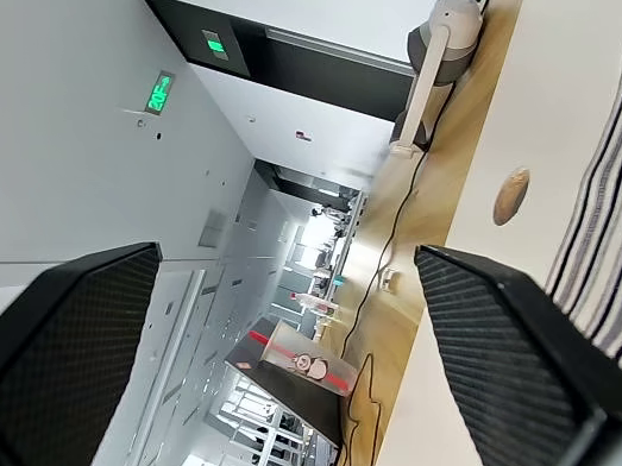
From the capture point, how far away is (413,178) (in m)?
0.739

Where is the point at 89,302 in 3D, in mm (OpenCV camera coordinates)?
(-41, 13, 65)

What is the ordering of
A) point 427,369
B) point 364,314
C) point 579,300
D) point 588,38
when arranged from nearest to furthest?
point 579,300 → point 588,38 → point 427,369 → point 364,314

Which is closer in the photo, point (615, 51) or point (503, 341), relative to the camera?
point (503, 341)

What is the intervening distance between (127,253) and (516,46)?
1.505 ft

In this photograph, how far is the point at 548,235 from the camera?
0.222 metres

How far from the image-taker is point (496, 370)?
67 millimetres

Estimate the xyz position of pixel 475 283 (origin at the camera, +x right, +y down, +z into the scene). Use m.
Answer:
(0.032, 0.010, 0.072)

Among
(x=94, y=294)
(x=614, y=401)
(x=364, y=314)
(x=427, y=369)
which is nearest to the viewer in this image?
(x=614, y=401)

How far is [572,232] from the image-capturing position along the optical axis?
0.657ft

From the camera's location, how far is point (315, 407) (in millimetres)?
603

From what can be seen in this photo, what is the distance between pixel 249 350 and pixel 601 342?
0.550 meters

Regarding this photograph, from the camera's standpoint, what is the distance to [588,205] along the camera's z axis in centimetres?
19.6

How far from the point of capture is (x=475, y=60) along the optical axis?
577 millimetres

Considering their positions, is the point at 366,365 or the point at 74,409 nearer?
the point at 74,409

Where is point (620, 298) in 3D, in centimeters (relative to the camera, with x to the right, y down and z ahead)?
(12.5, 2.7, 15.1)

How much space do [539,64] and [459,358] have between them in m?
0.344

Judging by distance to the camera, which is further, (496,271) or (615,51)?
(615,51)

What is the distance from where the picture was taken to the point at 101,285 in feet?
0.227

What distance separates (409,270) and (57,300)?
51.4 centimetres

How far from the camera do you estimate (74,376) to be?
2.43 inches

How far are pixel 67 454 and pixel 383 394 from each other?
44.8 cm

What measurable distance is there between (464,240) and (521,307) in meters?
0.312
